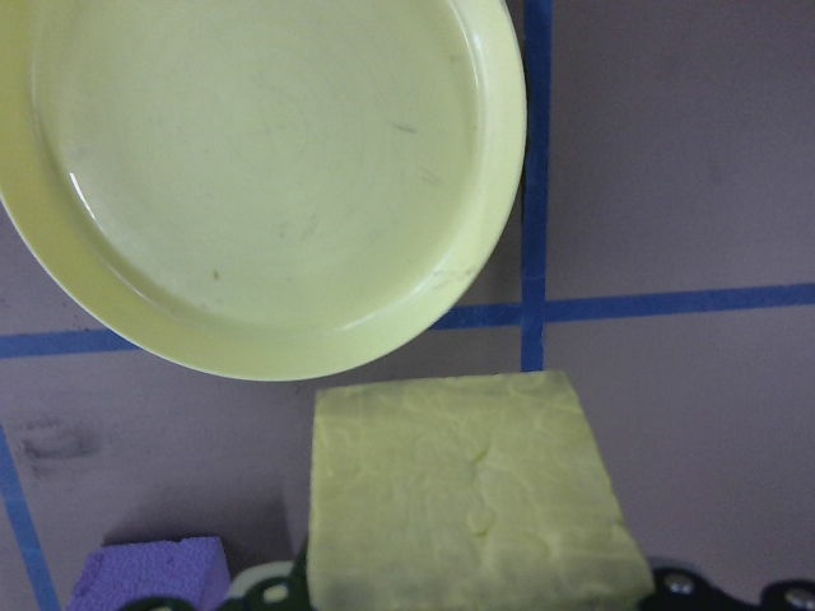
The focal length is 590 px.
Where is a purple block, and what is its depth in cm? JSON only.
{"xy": [187, 569], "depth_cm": 26.1}
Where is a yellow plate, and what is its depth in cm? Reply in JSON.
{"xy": [268, 185], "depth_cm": 22.4}
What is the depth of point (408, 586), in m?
0.11
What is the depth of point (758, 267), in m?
0.25
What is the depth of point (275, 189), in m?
0.23
